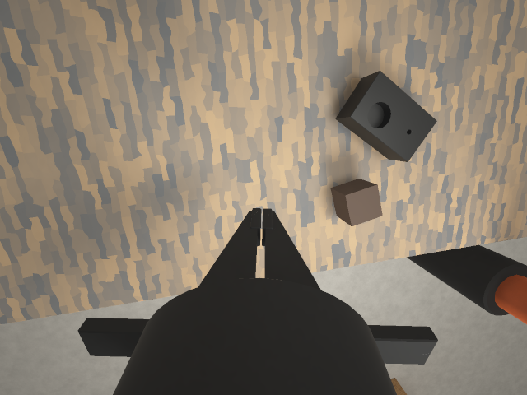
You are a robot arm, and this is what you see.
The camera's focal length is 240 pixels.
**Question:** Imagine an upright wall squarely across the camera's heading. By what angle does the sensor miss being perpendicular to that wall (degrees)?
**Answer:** Approx. 17 deg

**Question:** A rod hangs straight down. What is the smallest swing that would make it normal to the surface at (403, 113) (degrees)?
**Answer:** Approx. 0 deg

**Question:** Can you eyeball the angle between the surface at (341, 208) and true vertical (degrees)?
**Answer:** Approx. 0 deg

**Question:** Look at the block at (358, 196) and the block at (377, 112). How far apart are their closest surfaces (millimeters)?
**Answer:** Approx. 40 millimetres

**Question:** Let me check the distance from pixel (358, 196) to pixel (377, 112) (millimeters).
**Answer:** Approx. 93 millimetres

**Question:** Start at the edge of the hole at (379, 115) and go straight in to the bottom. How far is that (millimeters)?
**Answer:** Approx. 12 millimetres

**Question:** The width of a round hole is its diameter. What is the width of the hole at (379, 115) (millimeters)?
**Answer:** Approx. 26 millimetres

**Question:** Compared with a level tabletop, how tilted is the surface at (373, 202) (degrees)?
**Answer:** Approx. 0 deg

